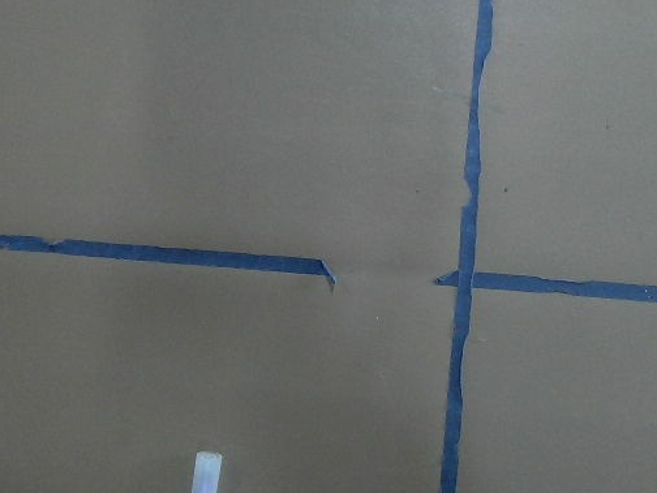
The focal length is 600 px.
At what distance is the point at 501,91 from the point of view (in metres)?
0.38

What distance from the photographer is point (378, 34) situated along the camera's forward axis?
1.256 ft

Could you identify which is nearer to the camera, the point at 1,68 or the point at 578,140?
the point at 578,140

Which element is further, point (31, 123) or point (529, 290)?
point (31, 123)

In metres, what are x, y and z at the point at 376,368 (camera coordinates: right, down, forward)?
(0.030, 0.076, 0.379)

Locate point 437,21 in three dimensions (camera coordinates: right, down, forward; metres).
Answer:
(0.070, -0.144, 0.380)

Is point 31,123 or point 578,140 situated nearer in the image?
point 578,140

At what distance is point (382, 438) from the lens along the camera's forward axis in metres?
0.38

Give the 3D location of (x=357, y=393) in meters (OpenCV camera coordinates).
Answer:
(0.018, 0.092, 0.379)

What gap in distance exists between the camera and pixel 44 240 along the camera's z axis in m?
0.40

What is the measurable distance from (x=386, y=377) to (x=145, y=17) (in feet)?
0.92

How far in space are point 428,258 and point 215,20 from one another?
0.677 ft

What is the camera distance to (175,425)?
38.7 centimetres

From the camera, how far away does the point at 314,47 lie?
38.6 cm

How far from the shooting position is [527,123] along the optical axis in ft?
1.23

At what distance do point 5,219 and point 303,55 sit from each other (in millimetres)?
220

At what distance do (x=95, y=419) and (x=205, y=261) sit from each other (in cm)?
12.2

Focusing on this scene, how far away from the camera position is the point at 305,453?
1.249 feet

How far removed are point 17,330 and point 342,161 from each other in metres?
0.24

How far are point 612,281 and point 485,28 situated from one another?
0.18m

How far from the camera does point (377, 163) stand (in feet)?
1.25
